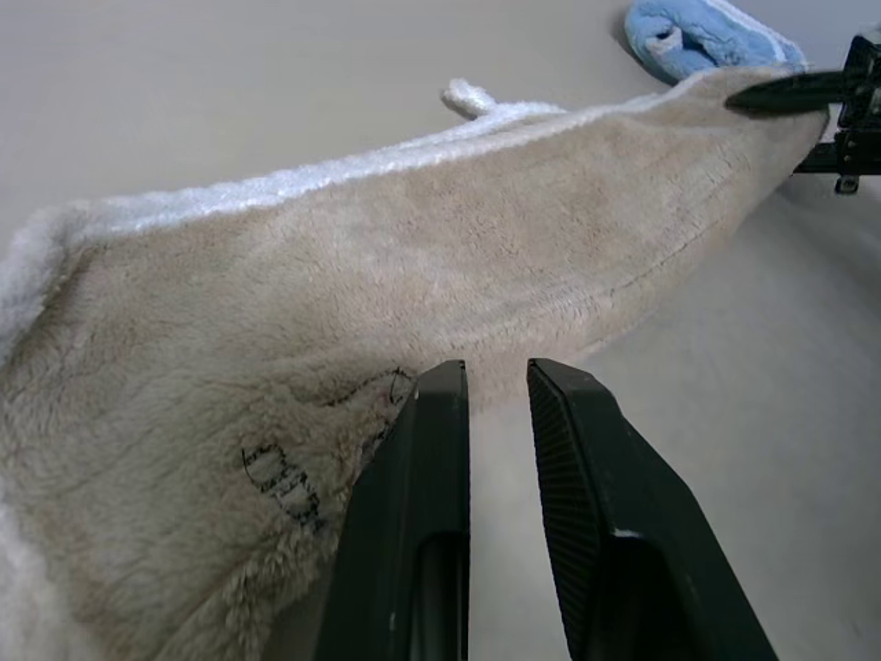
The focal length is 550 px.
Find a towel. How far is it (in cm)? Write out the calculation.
Pixel: (680, 37)
Endpoints: (629, 41), (792, 41)
Apparent size = 792 - 629 = 163 px
Real size ≈ 12.1 cm
Depth = focal length × real size / apparent size = 550 × 12.1 / 163 = 40.8 cm
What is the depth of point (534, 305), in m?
0.143
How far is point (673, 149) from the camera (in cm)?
22.4
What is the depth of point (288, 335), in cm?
11.2
